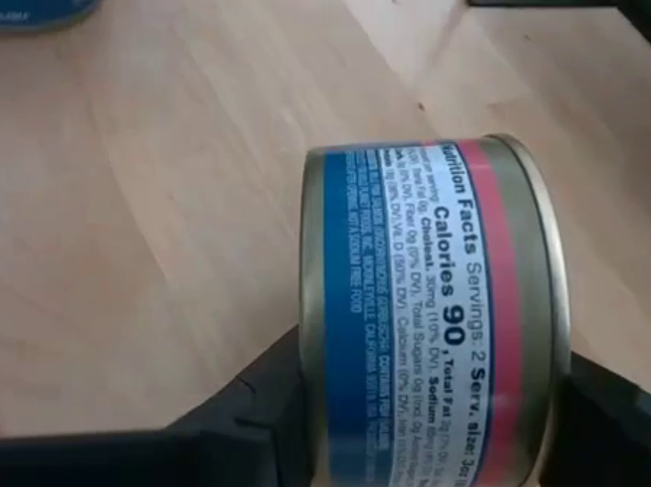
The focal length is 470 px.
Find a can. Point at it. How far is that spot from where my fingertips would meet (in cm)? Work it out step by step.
Where the fingertips would meet: pixel (433, 344), depth ≈ 10.9 cm
Can: pixel (435, 323), depth ≈ 7.7 cm
Ahead = object depth - fingertip depth = 7.7 - 10.9 = -3.2 cm
Right of the fingertips ≈ -0.3 cm
Down from the fingertips ≈ -0.9 cm
Distance = √(ahead² + right² + down²) = √((-3.2)² + (-0.3)² + (-0.9)²) = 3.3 cm
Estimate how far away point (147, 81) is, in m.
0.17
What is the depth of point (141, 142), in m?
0.16
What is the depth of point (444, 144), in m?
0.10
